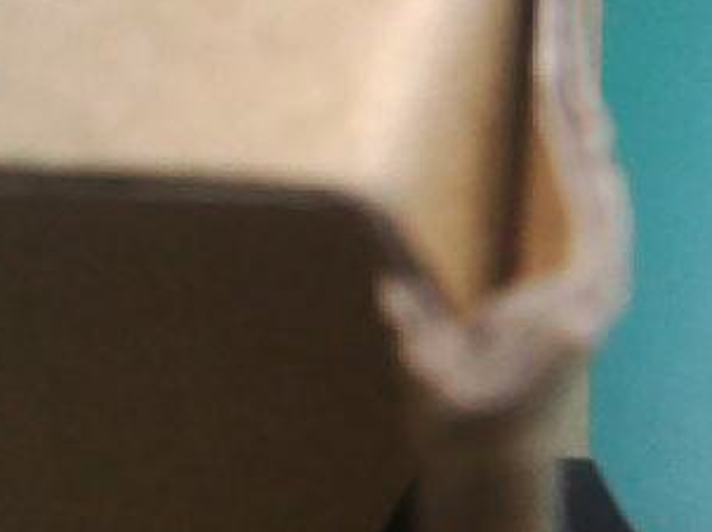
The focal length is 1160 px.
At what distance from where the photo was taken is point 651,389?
251 mm

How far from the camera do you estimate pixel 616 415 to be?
25.0 centimetres

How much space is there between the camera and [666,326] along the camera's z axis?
0.257 metres

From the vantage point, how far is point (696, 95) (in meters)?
0.289

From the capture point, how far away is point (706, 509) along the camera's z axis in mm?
234

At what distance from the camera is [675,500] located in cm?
23.7
